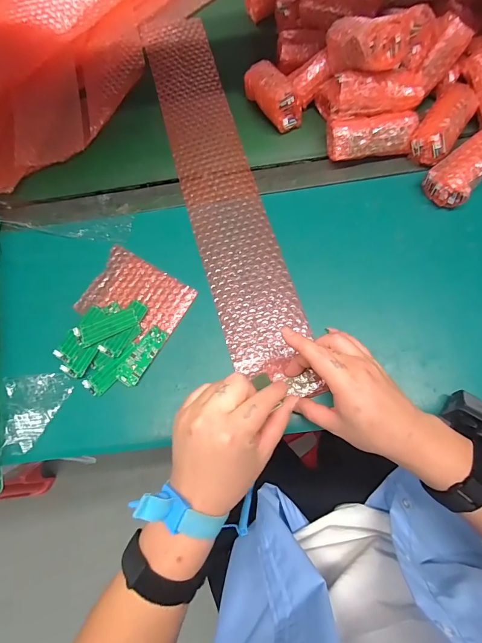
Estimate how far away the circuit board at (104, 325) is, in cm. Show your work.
Edges: (79, 336), (136, 318)
Real span ~ 7.2 cm
Span in pixels = sqrt((136 - 79)**2 + (336 - 318)**2) = 60 px
Focal length ~ 340 px
Distance from the camera = focal length * real span / span in pixels = 340 * 7.2 / 60 = 40.8 cm
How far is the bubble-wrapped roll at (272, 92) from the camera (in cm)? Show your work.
Edges: (249, 68), (301, 124)
Real span ~ 10.4 cm
Span in pixels = sqrt((301 - 249)**2 + (124 - 68)**2) = 76 px
Distance from the camera = focal length * real span / span in pixels = 340 * 10.4 / 76 = 46.5 cm
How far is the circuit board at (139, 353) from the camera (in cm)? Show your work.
Edges: (159, 327), (121, 383)
Real span ~ 7.9 cm
Span in pixels = sqrt((159 - 121)**2 + (383 - 327)**2) = 68 px
Distance from the camera = focal length * real span / span in pixels = 340 * 7.9 / 68 = 39.5 cm
